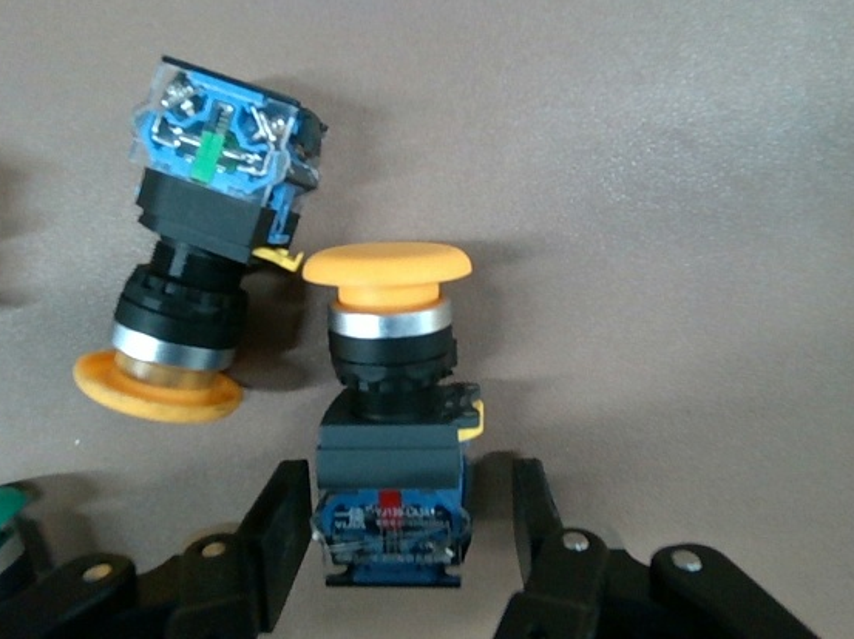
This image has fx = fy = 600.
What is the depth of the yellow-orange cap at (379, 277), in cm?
13.1
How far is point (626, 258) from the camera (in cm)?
15.5
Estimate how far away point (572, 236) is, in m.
0.156
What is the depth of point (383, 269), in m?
0.129
